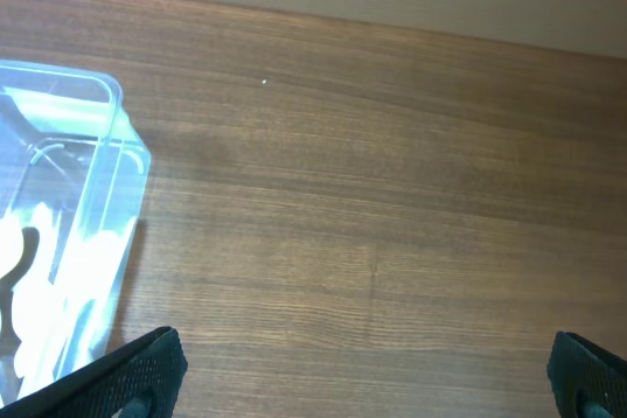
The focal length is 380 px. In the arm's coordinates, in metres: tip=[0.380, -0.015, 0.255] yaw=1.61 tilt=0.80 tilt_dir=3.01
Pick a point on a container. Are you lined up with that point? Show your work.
Container: at (71, 152)
Spot straight below the gripper: (312, 349)
Offset right in the picture ≈ -0.242 m
Offset up in the picture ≈ 0.175 m
Picture right, in the arm's axes = (cos(yaw), sin(yaw)) = (cos(1.61), sin(1.61)) = (-0.039, 0.999)
Picture up, in the arm's axes = (-sin(yaw), cos(yaw)) = (-0.999, -0.039)
Move = offset right * picture right + offset up * picture up = -0.242 * (-0.039, 0.999) + 0.175 * (-0.999, -0.039) = (-0.165, -0.249) m
Goal = tip + move = (0.380, -0.015) + (-0.165, -0.249) = (0.215, -0.264) m
Length of the move = sqrt((-0.165)^2 + (-0.249)^2) = 0.299 m
Lined up (within 0.02 m)? 0.299 >= 0.02, so no
